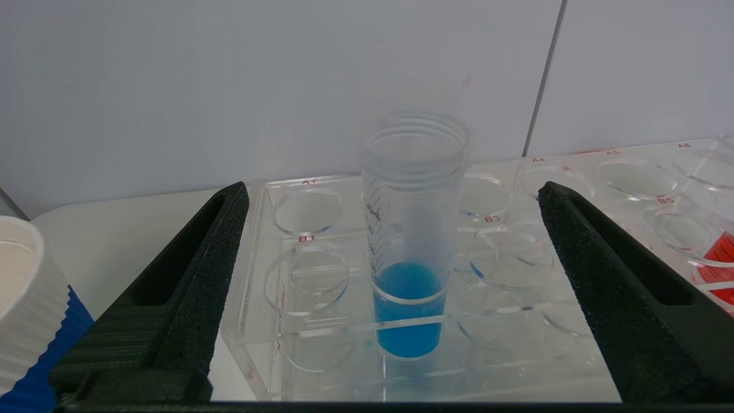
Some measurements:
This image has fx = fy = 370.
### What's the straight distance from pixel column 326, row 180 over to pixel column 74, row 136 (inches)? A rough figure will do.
~7 inches

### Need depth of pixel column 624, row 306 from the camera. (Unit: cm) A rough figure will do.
~8 centimetres

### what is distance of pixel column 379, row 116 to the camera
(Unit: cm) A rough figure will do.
~27 centimetres

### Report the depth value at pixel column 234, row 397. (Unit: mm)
~188 millimetres

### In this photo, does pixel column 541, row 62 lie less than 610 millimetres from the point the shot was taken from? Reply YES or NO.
YES

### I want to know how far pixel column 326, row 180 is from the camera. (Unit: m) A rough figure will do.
~0.29 metres

